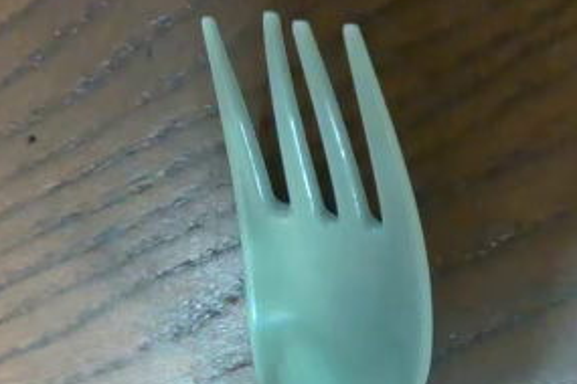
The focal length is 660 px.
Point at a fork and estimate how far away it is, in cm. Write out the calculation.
Position in the image: (335, 263)
Edge pixels: (250, 314), (429, 292)
Apparent span = sqrt((429 - 250)^2 + (314 - 292)^2) = 180 px
Real span: about 2.4 cm
Distance from the camera = focal length * real span / apparent span = 660 * 2.4 / 180 = 8.8 cm
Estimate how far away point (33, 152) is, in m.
0.09
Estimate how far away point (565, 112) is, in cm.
7.2
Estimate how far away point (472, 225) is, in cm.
7.9
